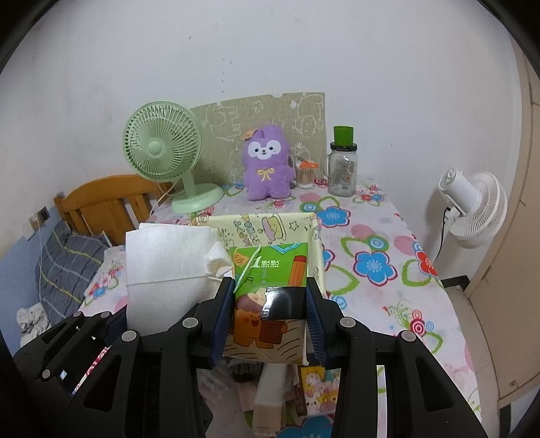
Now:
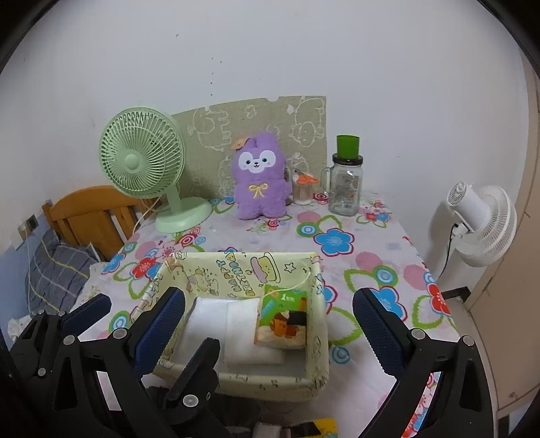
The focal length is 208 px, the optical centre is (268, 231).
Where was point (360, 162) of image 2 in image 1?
[354, 149]
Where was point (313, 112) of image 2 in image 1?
[313, 106]
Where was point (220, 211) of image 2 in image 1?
[231, 194]
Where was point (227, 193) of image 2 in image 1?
[237, 180]
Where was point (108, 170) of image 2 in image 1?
[131, 156]
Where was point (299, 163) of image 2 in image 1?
[302, 152]
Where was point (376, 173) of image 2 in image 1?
[371, 160]
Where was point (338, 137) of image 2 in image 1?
[335, 128]
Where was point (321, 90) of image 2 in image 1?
[321, 86]
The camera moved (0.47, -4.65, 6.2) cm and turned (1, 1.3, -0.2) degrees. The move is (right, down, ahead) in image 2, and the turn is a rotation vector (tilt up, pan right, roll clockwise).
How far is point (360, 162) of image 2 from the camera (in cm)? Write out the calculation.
Match in image 1: (354, 149)
Lens distortion: too large to triangulate
Depth by eye ≈ 40.3 cm
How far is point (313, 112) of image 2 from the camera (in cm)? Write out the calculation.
Match in image 1: (313, 106)
Lens distortion: too large to triangulate
Depth by eye ≈ 47.3 cm
